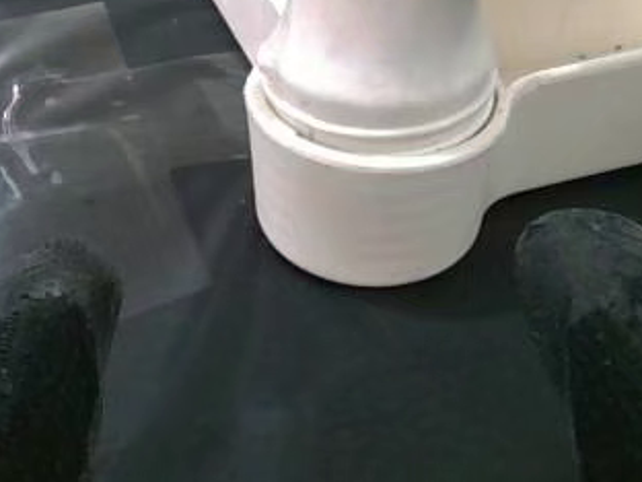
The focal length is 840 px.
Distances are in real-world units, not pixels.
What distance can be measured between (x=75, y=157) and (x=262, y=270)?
7.6cm

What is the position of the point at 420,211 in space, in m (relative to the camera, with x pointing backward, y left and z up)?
(-0.194, -0.023, 0.007)

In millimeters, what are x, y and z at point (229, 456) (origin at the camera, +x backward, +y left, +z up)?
(-176, 20, -45)

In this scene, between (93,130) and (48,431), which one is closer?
(48,431)

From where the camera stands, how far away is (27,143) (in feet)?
0.827

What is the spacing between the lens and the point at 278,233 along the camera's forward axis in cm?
21.4

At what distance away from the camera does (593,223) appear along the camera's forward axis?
9.6 cm

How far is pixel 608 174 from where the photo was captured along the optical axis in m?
0.245

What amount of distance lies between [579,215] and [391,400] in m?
0.097

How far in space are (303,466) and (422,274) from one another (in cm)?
6.0

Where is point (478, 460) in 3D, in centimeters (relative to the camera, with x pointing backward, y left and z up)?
(-17.9, -3.2, -4.5)

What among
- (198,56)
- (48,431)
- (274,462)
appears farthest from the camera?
(198,56)

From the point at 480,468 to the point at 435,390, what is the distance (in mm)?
20

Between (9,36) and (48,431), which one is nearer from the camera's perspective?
(48,431)

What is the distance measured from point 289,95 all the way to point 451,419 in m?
0.080

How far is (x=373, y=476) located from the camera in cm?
17.4

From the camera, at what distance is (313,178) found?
0.632ft

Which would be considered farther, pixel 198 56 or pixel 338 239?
pixel 198 56

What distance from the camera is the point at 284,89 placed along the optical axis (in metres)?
0.188

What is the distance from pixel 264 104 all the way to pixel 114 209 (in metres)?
0.060

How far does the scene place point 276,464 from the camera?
0.175 metres

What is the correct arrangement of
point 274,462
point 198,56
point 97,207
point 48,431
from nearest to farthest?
point 48,431 → point 274,462 → point 97,207 → point 198,56

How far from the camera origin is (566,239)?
95mm
